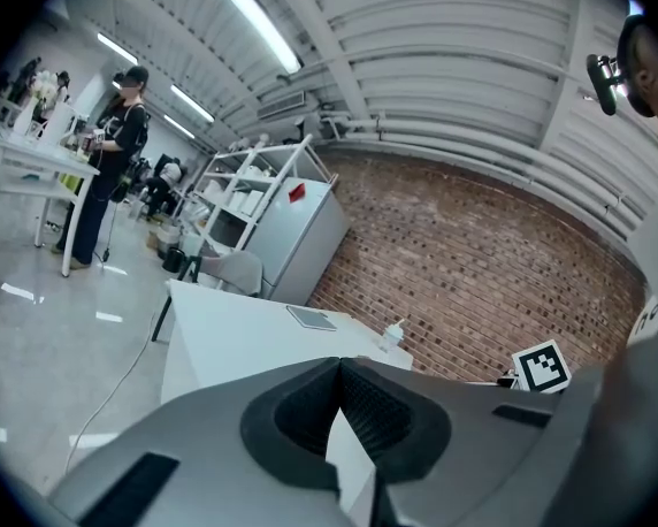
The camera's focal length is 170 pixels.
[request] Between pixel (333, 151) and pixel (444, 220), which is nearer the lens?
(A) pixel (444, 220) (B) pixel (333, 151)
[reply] (A)
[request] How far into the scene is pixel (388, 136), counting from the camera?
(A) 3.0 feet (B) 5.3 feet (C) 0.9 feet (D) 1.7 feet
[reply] (B)
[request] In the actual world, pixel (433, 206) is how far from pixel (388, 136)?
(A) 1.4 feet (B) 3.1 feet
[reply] (B)
